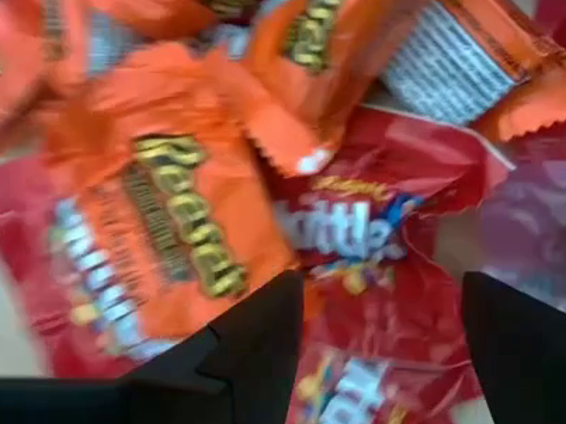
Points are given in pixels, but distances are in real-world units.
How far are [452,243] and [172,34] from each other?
0.09m

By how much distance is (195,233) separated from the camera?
0.398ft

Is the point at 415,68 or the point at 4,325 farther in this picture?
the point at 4,325

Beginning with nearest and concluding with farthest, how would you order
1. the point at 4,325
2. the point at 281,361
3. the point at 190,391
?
the point at 190,391 < the point at 281,361 < the point at 4,325

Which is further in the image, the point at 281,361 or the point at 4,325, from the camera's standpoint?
the point at 4,325

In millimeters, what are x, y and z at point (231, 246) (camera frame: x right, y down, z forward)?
(-13, 9, 119)

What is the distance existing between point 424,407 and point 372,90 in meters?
0.08

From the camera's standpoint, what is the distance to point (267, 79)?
10.5cm

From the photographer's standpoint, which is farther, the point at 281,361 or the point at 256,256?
the point at 256,256

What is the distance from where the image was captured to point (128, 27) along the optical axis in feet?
0.37

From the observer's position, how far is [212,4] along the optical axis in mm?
109

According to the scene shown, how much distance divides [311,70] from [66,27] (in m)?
0.07

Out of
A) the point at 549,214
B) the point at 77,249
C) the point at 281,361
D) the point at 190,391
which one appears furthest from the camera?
the point at 77,249

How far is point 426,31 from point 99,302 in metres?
0.12

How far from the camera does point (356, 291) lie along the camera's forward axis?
11.5 cm

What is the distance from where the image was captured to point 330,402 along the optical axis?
12.6cm

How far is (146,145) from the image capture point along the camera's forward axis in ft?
0.39

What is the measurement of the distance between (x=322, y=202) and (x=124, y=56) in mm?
62

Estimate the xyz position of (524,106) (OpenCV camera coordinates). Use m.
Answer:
(0.053, -0.023, 0.092)

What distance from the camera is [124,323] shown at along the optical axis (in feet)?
0.46

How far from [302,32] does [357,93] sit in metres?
0.02

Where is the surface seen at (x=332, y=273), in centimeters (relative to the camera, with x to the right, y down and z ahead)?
(1.3, 1.6, 11.6)

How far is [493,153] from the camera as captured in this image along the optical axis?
0.10 m
